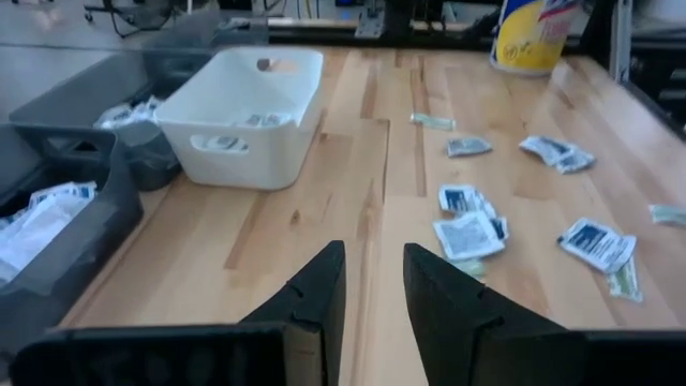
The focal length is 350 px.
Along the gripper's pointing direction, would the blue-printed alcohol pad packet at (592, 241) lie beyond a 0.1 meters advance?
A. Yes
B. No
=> A.
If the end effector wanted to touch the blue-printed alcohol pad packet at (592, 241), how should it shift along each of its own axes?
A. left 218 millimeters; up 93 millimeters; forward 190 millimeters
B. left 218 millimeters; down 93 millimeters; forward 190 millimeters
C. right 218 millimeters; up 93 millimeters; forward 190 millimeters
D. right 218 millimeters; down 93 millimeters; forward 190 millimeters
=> D.
